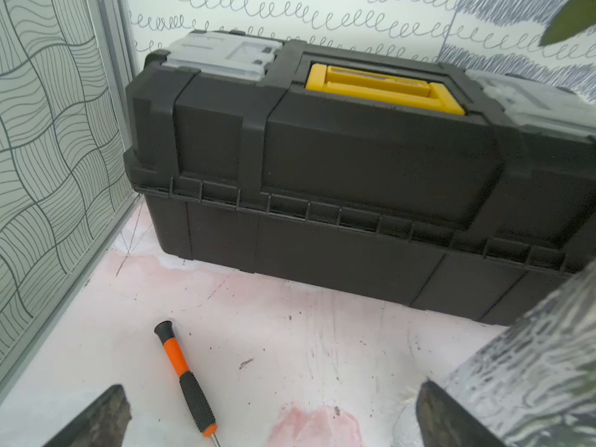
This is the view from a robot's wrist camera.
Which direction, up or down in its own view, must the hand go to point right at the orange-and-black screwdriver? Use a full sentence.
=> In this camera frame, the fingers aim at the orange-and-black screwdriver once they move down.
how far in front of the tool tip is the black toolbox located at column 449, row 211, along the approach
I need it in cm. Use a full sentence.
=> The gripper's remaining advance to be level with the black toolbox is 14.7 cm.
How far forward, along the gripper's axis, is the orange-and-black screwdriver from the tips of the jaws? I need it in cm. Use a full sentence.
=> Depth-wise, along the approach, the orange-and-black screwdriver lies in front of the fingers by 8.2 cm.
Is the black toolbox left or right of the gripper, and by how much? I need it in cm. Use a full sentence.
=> Measured left/right from the fingertips, the black toolbox sits 13.6 cm to the right.
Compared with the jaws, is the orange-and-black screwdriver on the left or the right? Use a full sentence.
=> To bring the tool in line with the orange-and-black screwdriver, nudge it left.
